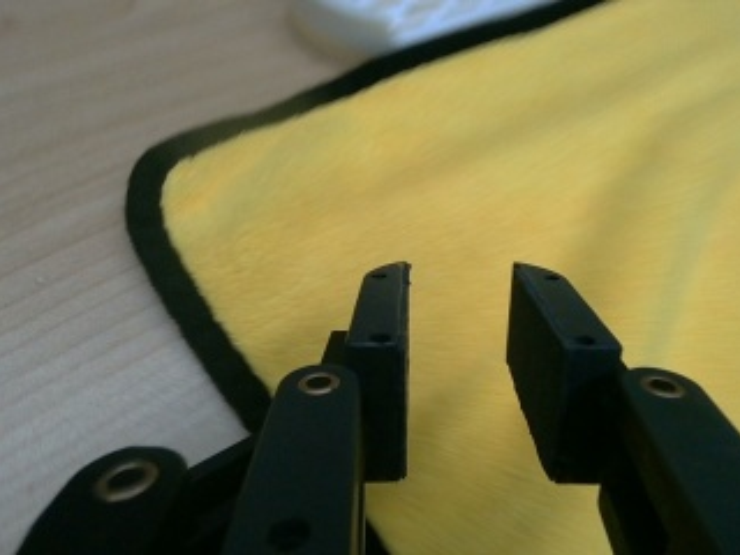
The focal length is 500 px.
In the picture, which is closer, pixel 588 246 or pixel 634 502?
pixel 634 502

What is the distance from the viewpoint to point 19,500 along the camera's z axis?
0.387 ft

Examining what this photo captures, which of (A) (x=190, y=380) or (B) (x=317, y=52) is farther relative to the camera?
(B) (x=317, y=52)

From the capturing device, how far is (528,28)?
0.227 meters

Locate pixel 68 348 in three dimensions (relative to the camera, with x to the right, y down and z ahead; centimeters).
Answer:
(-7.8, 1.8, 13.6)

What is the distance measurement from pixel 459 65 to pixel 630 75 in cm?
8.3

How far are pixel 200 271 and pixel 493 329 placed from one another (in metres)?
0.089

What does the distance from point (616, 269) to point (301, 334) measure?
10.5 cm

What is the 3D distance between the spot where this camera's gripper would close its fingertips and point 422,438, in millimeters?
44

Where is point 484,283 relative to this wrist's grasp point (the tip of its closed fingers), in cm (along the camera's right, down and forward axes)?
(1.7, -0.5, 4.5)

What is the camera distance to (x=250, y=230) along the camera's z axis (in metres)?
0.161

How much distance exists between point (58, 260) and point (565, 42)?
223mm

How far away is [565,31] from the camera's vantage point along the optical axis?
0.762 ft

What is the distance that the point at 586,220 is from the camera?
0.171 meters

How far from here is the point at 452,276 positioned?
0.513 feet

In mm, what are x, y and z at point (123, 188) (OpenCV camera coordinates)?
(-77, -28, 164)

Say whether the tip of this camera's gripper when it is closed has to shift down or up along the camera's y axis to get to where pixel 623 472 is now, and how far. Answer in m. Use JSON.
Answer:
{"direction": "down", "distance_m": 0.021}

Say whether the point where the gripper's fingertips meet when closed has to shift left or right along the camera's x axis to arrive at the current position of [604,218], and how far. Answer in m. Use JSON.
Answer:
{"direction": "right", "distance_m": 0.064}

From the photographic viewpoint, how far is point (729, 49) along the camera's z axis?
0.816 feet

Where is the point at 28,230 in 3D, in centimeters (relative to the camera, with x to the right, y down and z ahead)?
(-9.8, -1.4, 15.2)

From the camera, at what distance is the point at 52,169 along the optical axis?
0.537 ft

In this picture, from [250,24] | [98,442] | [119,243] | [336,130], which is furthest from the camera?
[250,24]

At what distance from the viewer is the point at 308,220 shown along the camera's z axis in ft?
0.540

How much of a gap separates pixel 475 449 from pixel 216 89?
155mm

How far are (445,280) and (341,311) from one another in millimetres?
34

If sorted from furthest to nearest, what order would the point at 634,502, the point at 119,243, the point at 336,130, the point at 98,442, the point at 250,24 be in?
the point at 250,24, the point at 336,130, the point at 119,243, the point at 98,442, the point at 634,502

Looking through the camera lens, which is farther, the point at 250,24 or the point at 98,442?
the point at 250,24
